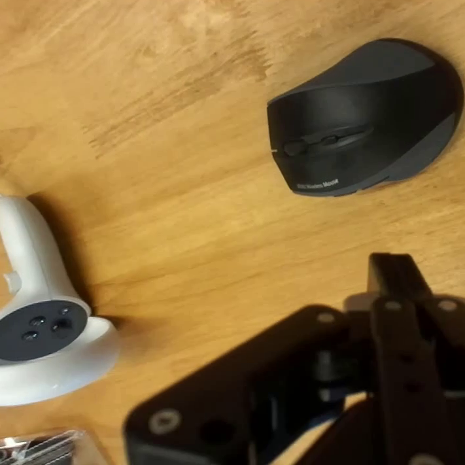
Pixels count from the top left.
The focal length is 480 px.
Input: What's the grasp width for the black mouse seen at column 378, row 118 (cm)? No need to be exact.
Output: A grasp on the black mouse seen at column 378, row 118 requires a jaw opening of about 7 cm.
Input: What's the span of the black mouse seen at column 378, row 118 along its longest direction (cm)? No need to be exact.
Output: The estimated length of the black mouse seen at column 378, row 118 is 10 cm.
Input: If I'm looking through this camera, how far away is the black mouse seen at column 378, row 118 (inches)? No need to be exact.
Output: The black mouse seen at column 378, row 118 is at a depth of 9 in.
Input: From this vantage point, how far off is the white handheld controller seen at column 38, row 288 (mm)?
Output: The white handheld controller seen at column 38, row 288 sits 326 mm from the camera.
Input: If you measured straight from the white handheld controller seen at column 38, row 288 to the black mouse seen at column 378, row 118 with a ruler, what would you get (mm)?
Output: Measured in 3D, the distance from the white handheld controller seen at column 38, row 288 to the black mouse seen at column 378, row 118 is 253 mm.
